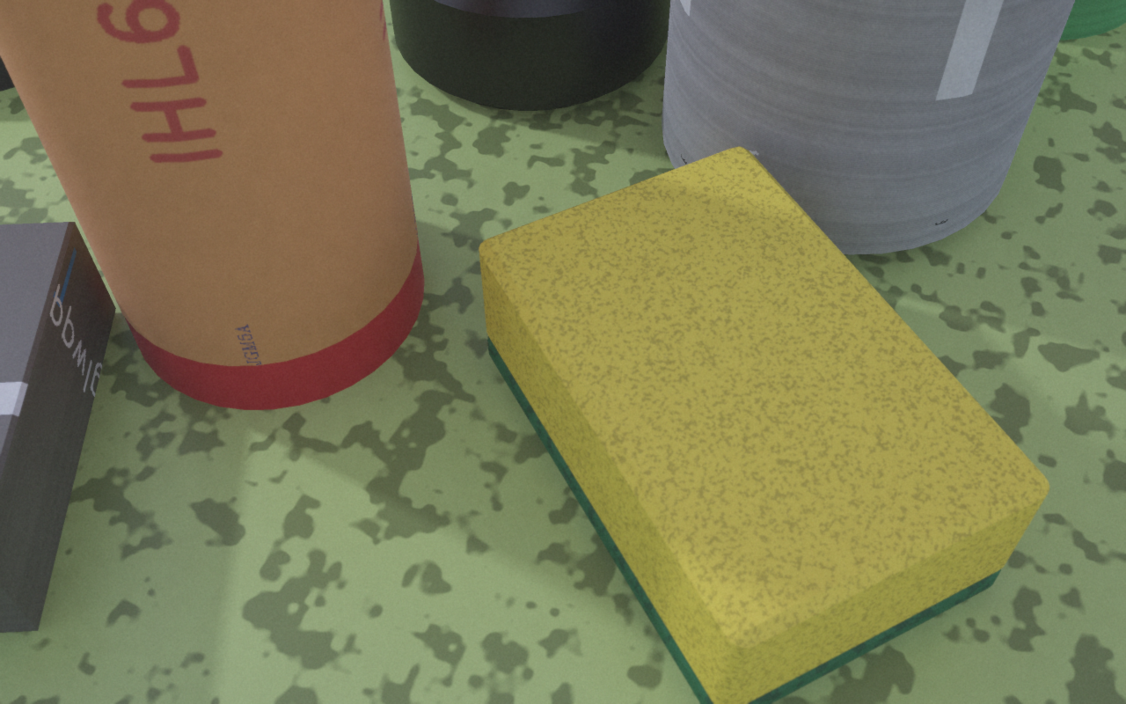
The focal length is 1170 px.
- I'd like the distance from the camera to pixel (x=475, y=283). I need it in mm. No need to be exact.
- about 262 mm
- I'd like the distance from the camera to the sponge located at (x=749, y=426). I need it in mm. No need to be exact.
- about 195 mm
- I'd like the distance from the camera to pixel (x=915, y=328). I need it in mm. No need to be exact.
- about 253 mm
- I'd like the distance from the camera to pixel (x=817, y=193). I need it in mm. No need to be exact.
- about 246 mm
